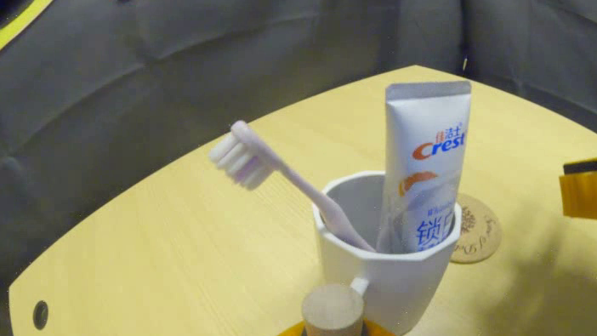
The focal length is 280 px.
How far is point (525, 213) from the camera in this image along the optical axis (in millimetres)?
265

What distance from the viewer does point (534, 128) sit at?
1.452 feet

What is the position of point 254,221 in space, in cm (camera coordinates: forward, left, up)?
(33.6, 5.7, -7.6)

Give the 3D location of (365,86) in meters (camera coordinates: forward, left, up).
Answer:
(0.696, -0.174, 0.257)

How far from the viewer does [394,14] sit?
72.8 centimetres

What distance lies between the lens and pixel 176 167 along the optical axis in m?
0.487

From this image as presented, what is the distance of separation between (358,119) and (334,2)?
418 mm

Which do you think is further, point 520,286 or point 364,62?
point 364,62

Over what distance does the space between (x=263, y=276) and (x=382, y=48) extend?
815 mm

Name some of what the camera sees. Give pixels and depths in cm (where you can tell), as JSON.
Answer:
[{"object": "pale pink toothbrush", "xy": [264, 153]}, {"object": "upright toothpaste tube", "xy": [423, 165]}, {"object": "white cup", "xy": [390, 281], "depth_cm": 11.9}, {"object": "round wooden coaster", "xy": [479, 228], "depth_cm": 25.9}]

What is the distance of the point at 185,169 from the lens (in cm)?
47.4

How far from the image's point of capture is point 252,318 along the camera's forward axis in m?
0.219

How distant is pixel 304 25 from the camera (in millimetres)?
607

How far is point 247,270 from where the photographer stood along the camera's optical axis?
272mm

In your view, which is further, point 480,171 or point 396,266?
point 480,171

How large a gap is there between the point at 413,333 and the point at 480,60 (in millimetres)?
1230

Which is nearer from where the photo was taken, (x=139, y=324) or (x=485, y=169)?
(x=139, y=324)

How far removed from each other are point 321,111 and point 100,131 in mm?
482
